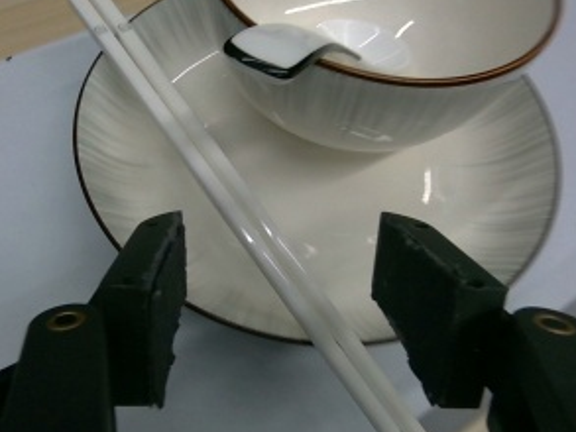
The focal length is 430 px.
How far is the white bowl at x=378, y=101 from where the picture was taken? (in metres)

About 0.122 metres.

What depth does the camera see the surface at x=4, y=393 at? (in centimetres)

About 6.0 centimetres.

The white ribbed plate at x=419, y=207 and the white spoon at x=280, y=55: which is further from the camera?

The white ribbed plate.

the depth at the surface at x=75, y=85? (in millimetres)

About 201 millimetres.

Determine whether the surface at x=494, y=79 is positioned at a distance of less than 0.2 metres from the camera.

Yep.

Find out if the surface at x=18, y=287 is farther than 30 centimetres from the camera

Nope.

